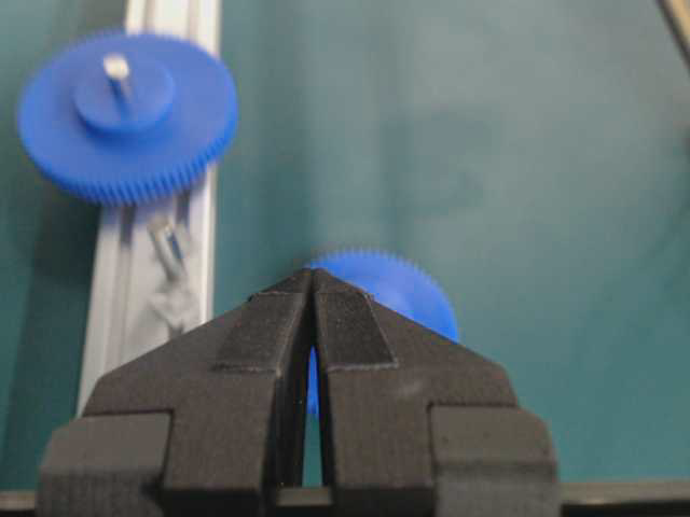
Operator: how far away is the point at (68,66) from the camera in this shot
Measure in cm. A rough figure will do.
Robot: Roughly 43cm.
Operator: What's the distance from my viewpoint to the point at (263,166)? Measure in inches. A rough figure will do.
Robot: Close to 18in.
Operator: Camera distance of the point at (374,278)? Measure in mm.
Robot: The depth is 395mm.
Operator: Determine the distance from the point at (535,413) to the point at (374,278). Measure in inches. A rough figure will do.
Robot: It's about 5in.
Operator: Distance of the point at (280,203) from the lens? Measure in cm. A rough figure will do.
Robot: 44cm, roughly.
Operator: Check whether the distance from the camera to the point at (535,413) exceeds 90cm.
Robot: No
